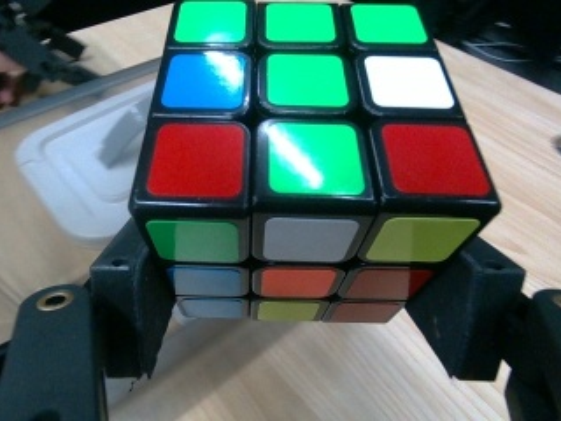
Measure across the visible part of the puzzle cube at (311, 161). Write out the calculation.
True span ≈ 5.7 cm
Edge pixels: (140, 158), (483, 165)
Span in pixels = √((483 - 140)² + (165 - 158)²) = 343 px
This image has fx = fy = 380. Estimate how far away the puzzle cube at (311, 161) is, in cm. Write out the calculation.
Distance = focal length × true span / span in pixels = 380 × 5.7 / 343 = 6.3 cm
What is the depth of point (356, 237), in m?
0.066
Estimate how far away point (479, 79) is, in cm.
46.0
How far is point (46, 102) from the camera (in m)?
0.419
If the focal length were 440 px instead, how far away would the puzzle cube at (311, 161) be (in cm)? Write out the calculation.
Distance = focal length × true span / span in pixels = 440 × 5.7 / 343 = 7.3 cm
